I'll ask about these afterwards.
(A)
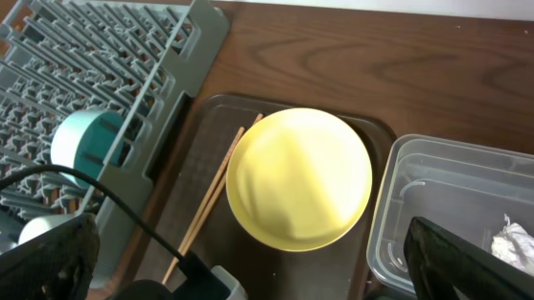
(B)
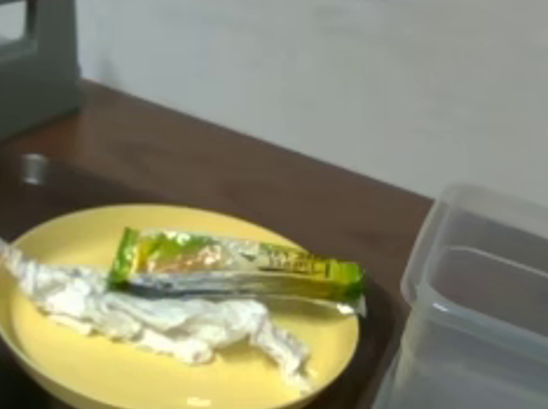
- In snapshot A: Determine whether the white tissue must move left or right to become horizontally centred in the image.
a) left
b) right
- a) left
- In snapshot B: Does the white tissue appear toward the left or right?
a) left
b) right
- a) left
